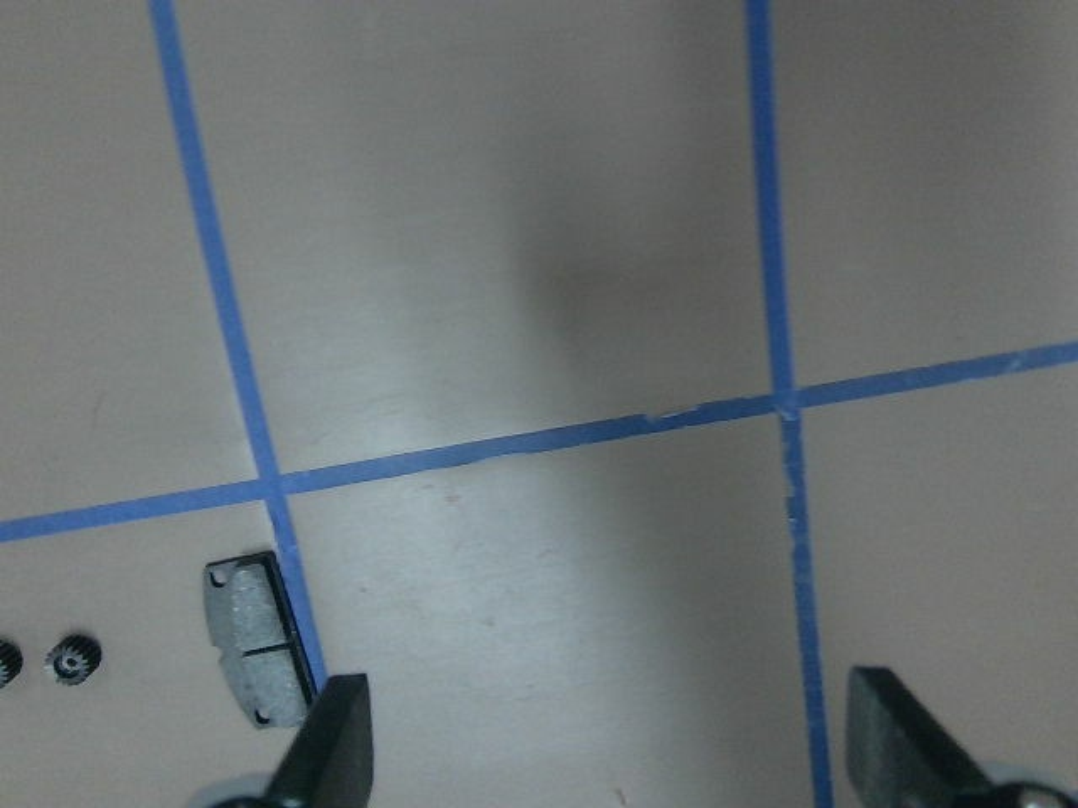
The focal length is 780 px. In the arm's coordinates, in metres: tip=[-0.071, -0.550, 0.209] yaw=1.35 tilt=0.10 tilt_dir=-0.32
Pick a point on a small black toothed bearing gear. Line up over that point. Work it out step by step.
Small black toothed bearing gear: pixel (73, 660)
Where the gripper would land: (574, 438)
Gap right in the image ≈ -0.250 m
Gap up in the image ≈ -0.113 m
Image right, in the arm's axes = (cos(yaw), sin(yaw)) = (cos(1.35), sin(1.35)) = (0.219, 0.976)
Image up, in the arm's axes = (-sin(yaw), cos(yaw)) = (-0.976, 0.219)
Move = gap right * image right + gap up * image up = -0.250 * (0.219, 0.976) + (-0.113) * (-0.976, 0.219) = (0.056, -0.269) m
Target = tip + move = (-0.071, -0.550) + (0.056, -0.269) = (-0.015, -0.819) m
Distance to move = sqrt(0.056^2 + (-0.269)^2) = 0.275 m
Already lined up (within 0.02 m)? 0.275 >= 0.02, so no
